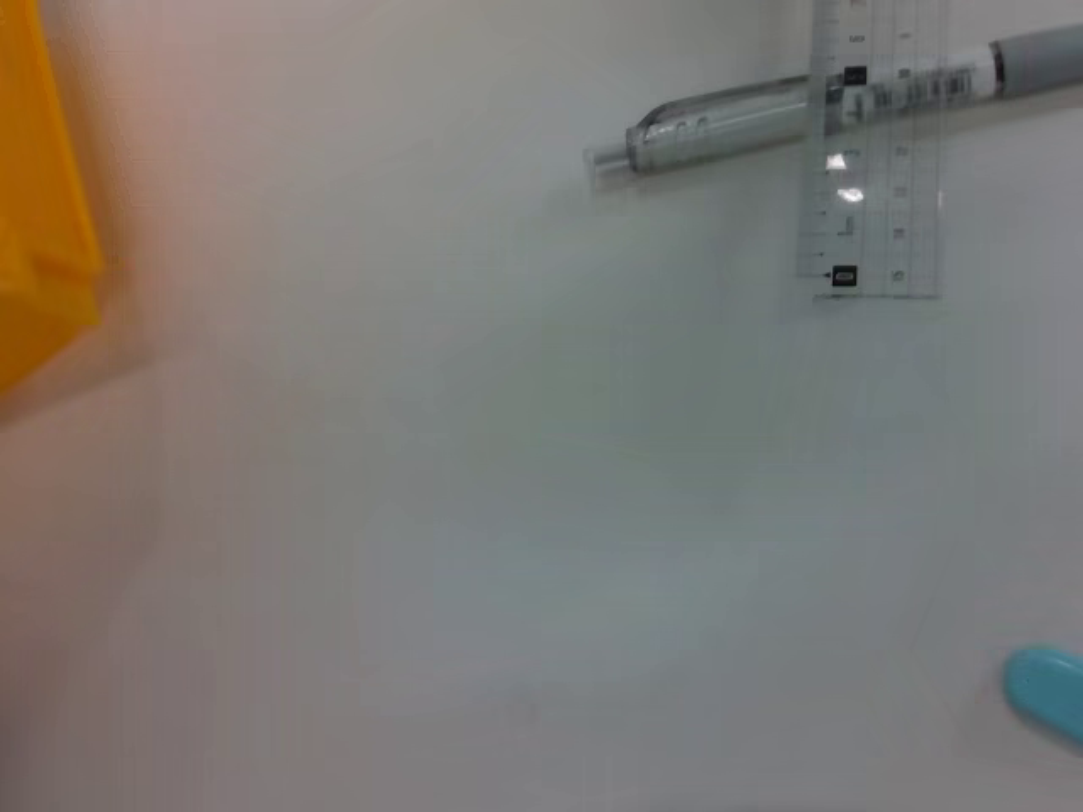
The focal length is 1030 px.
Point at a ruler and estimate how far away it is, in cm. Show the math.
Position in the image: (870, 202)
Endpoints: (806, 144), (939, 151)
Apparent size = √((939 − 806)² + (151 − 144)²) = 133 px
True size ≈ 3.0 cm
Depth = focal length × true size ÷ apparent size = 1030 × 3.0 ÷ 133 = 23.2 cm
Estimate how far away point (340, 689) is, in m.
0.253
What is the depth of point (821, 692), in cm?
22.5
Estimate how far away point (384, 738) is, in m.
0.248
